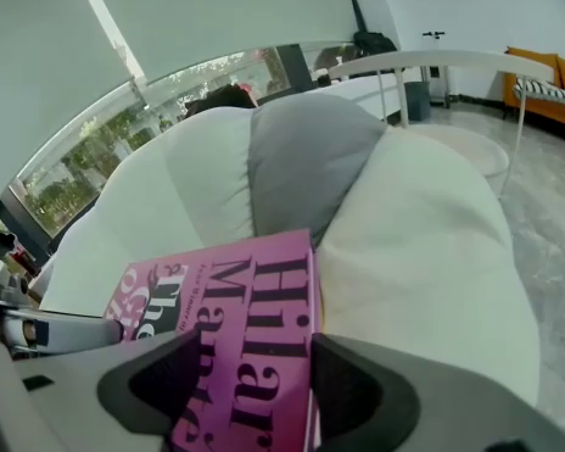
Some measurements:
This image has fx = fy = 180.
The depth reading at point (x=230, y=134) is 14.1 inches.
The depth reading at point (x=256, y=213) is 14.0 inches.
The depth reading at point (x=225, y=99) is 22.8 inches.
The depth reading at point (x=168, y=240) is 14.2 inches.
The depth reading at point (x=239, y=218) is 14.4 inches.
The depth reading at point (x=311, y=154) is 11.0 inches.
